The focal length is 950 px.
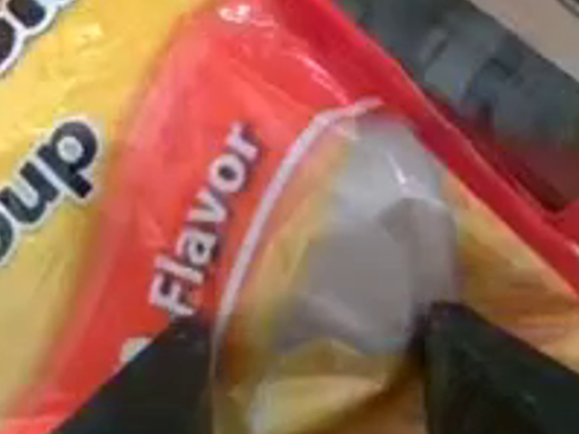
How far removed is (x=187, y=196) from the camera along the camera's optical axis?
0.12 meters

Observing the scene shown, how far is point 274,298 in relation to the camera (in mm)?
114

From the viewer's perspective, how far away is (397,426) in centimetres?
11.8

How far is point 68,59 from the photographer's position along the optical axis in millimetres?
123

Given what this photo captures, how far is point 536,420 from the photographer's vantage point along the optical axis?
77 millimetres

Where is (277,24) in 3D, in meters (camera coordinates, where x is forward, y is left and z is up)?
(0.123, 0.002, 0.025)

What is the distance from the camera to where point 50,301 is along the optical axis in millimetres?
116

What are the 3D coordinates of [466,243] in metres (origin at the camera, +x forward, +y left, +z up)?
(0.117, -0.021, -0.003)

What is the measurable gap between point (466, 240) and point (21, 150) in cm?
5.8

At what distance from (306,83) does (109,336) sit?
1.58 inches

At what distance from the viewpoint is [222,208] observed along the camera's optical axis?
0.378 ft

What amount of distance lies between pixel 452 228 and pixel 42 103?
0.06 metres

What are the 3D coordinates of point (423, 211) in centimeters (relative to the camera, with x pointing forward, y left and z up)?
(11.4, -1.6, 0.1)

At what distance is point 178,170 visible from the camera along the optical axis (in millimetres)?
117

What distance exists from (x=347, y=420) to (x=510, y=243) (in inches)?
1.17

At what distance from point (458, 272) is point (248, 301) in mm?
26

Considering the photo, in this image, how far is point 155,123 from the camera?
0.12 meters
